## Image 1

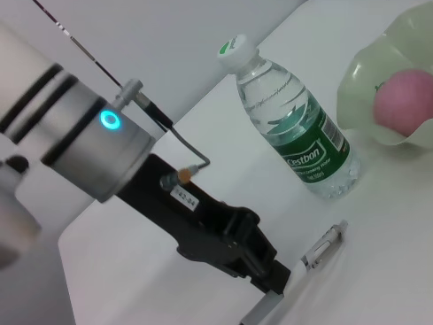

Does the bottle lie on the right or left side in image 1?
right
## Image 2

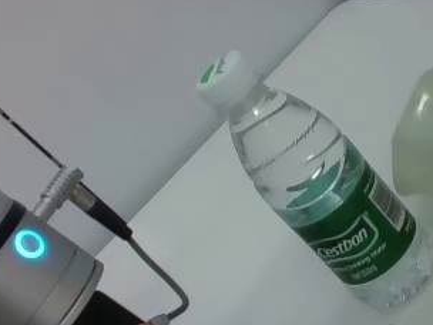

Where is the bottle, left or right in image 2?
right
